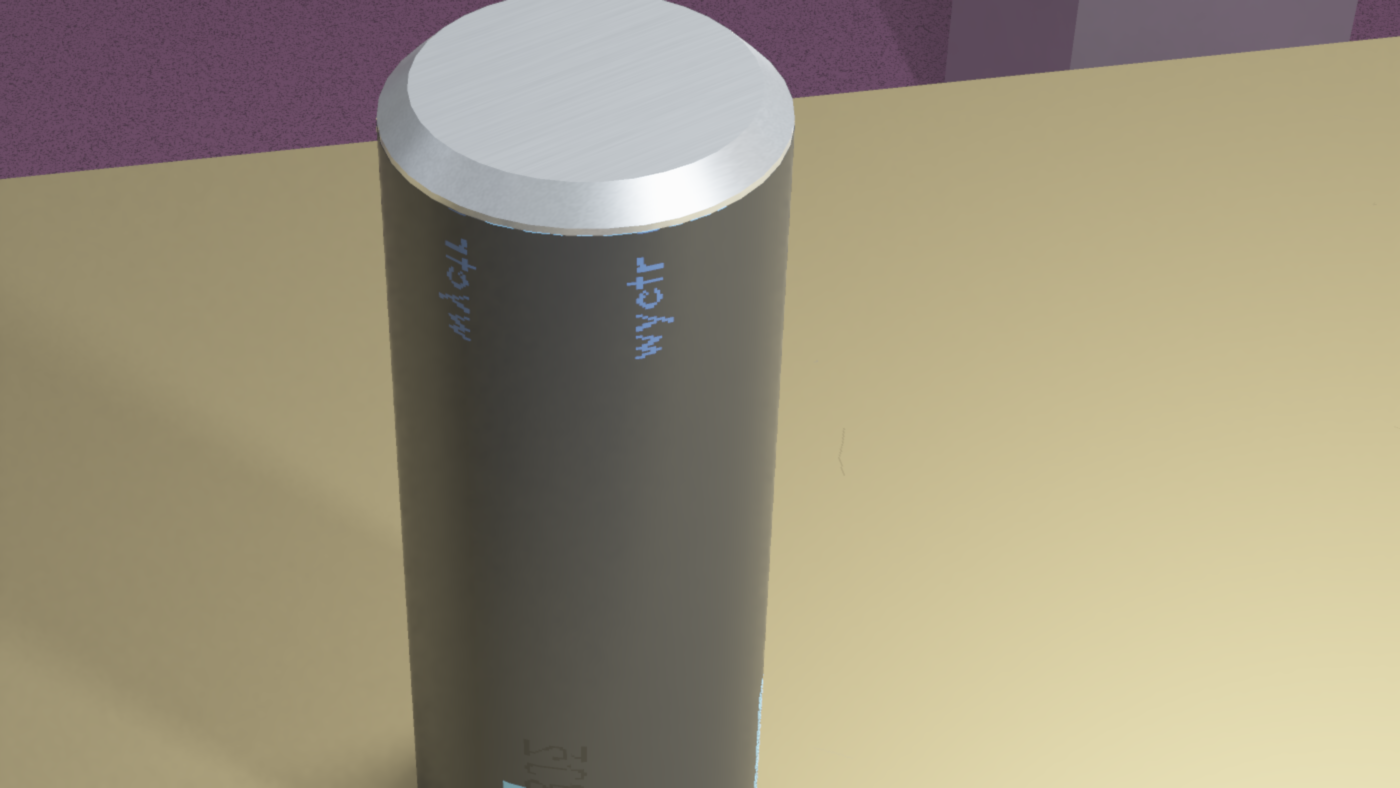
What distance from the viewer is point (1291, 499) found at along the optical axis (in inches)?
18.67

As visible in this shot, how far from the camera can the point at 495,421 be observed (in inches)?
13.07

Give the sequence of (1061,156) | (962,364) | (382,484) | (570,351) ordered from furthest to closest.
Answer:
(1061,156), (962,364), (382,484), (570,351)

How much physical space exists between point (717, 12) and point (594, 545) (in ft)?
6.46

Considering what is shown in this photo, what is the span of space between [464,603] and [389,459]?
0.405ft

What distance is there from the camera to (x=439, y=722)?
37.8 cm

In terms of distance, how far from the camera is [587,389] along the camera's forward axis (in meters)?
0.33

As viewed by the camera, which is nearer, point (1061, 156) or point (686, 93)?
point (686, 93)

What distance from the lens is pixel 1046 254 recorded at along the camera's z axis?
20.93 inches

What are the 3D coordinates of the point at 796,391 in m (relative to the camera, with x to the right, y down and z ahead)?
(0.018, 0.000, 0.495)

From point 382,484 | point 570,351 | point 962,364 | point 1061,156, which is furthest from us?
point 1061,156

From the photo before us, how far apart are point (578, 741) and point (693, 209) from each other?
9.0cm

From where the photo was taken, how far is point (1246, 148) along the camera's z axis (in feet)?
1.85

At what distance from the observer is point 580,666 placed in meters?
0.36

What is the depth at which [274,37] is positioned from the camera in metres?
2.23

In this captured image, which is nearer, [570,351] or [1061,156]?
[570,351]

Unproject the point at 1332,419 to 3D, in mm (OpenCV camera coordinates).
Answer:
(120, 5, 493)

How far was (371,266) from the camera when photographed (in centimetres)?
52.2

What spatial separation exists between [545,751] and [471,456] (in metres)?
0.05

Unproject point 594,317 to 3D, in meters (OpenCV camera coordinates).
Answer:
(-0.013, -0.009, 0.319)

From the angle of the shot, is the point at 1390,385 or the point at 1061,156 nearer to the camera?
the point at 1390,385

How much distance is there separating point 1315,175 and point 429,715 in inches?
10.35

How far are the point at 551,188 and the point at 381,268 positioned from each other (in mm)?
216
